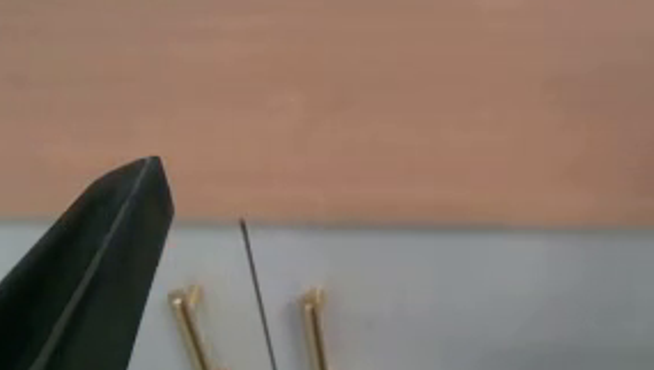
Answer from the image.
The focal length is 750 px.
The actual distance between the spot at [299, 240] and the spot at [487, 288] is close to 12 cm.
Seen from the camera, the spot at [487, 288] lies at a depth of 44 cm.
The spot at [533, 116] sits 45 cm from the camera.
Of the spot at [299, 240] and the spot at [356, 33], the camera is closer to the spot at [299, 240].
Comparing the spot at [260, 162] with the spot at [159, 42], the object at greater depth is the spot at [159, 42].
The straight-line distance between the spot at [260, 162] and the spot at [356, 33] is 15 cm.
